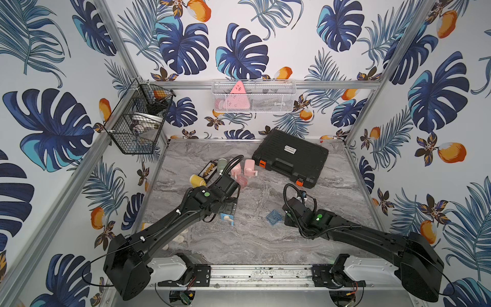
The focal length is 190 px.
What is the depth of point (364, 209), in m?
0.944
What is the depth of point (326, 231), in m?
0.559
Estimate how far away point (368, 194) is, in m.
1.057
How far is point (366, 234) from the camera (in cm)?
50.1
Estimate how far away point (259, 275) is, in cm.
77.0
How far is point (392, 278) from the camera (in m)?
0.489
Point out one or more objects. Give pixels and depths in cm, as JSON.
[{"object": "blue transparent tray", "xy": [273, 216], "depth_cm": 92.2}, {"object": "black plastic tool case", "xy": [309, 161], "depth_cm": 104.9}, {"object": "black yellow small box", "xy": [208, 170], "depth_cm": 108.0}]
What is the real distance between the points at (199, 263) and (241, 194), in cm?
36.2
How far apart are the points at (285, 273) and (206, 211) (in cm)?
46.7
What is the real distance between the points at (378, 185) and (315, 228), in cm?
62.7
